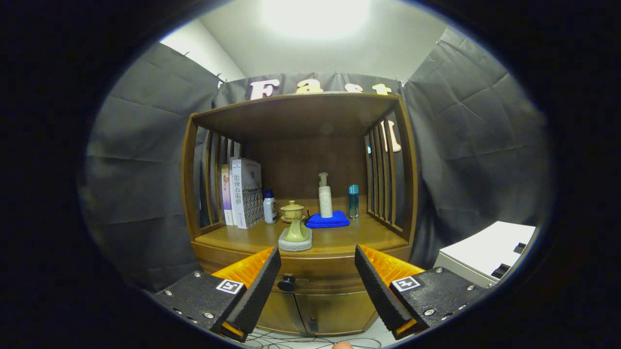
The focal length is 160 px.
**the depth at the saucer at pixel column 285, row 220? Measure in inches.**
20.6 in

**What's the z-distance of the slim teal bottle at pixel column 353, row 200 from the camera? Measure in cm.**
54.1 cm

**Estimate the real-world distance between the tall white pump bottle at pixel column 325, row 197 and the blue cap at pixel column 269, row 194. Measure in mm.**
193 mm

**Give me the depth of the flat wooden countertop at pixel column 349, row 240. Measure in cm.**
35.3 cm

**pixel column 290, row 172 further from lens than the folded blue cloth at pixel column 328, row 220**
Yes

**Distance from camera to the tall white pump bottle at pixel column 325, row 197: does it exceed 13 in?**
Yes

